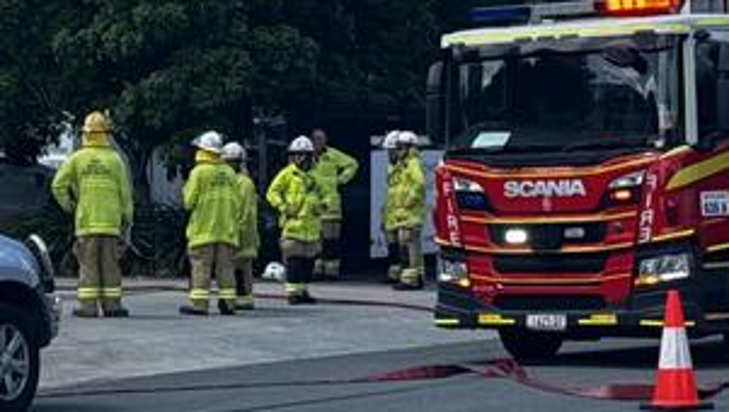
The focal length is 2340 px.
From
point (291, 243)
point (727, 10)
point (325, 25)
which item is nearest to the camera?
point (727, 10)

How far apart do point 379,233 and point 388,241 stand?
2.20m

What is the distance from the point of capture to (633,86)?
59.0ft

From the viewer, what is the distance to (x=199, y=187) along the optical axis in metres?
23.4

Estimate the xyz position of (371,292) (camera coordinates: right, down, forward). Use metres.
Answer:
(0.09, 1.04, 28.35)

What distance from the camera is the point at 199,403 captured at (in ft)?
52.9

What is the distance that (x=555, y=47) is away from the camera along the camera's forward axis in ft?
60.4

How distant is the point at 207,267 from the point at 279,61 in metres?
7.22

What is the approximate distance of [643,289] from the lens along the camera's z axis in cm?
1783

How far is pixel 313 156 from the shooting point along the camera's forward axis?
1108 inches

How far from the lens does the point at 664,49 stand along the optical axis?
58.8 ft

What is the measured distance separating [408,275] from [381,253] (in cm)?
276

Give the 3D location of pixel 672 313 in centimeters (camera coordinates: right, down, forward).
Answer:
(196, 69, 1504)

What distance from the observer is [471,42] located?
18948mm

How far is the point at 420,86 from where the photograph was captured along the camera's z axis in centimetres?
3452

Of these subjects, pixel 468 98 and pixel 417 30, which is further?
pixel 417 30

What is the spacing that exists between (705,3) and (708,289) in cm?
263

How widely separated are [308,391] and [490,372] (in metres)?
1.66

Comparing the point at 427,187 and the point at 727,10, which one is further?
the point at 427,187

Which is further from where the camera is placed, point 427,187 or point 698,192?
point 427,187

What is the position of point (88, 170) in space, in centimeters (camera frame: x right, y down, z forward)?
(-262, -33, 2209)

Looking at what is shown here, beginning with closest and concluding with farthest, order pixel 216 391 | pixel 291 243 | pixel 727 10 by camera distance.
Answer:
pixel 216 391 < pixel 727 10 < pixel 291 243

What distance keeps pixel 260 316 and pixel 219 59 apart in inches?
275
